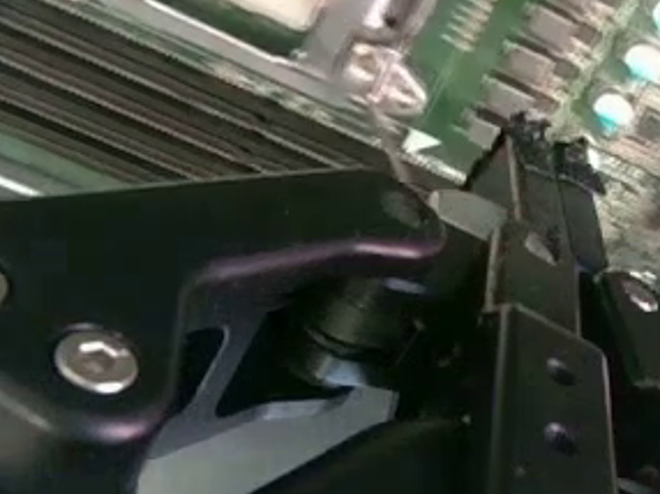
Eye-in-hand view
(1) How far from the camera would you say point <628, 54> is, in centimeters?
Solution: About 20.4 centimeters from the camera.
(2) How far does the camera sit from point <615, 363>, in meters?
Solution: 0.107 meters, roughly.
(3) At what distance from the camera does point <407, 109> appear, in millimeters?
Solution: 226 millimeters or so.
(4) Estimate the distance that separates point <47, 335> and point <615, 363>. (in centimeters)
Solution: About 6.5 centimeters apart.
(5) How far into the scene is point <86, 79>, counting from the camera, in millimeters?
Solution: Looks like 233 millimeters.
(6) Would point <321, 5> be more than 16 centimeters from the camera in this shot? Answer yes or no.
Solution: yes
